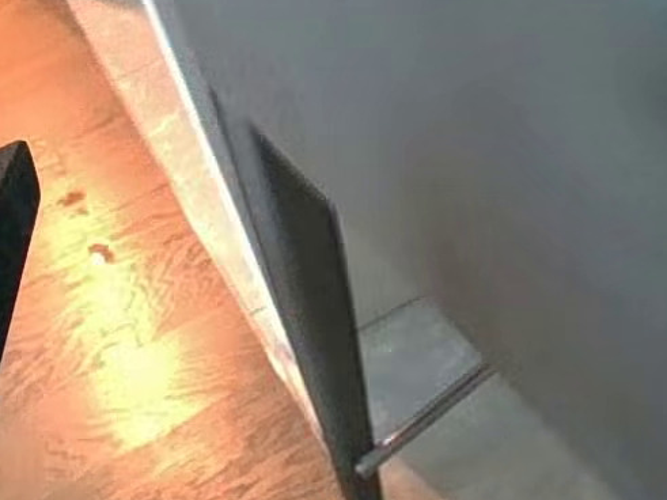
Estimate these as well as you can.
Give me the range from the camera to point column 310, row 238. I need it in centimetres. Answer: 59.8
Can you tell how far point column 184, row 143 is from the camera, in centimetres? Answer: 124.7
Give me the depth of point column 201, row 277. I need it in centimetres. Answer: 107.4
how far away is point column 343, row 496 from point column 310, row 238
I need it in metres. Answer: 0.354
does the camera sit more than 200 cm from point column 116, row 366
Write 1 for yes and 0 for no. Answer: 0
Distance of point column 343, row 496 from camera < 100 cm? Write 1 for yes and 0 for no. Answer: 1
